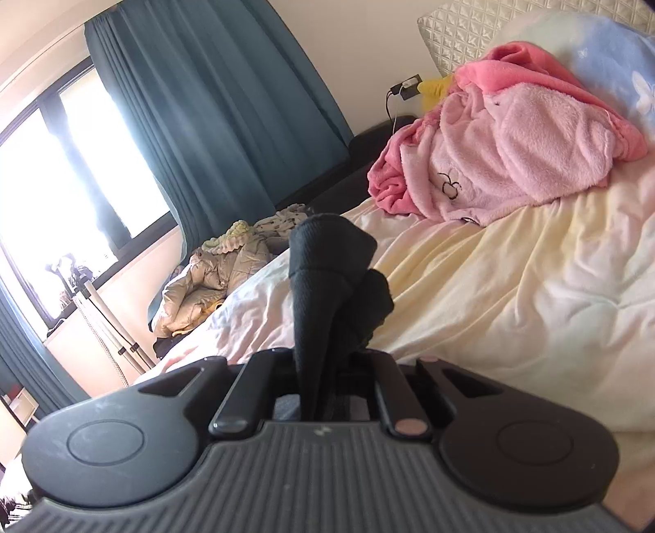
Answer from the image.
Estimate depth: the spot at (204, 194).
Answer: It's roughly 60.0 inches from the lens.
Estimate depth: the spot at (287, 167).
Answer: It's roughly 67.4 inches from the lens.
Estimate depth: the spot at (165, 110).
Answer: It's roughly 53.6 inches from the lens.
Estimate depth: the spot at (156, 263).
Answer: It's roughly 60.9 inches from the lens.
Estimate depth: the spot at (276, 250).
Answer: It's roughly 49.1 inches from the lens.
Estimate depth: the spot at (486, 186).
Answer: It's roughly 15.8 inches from the lens.
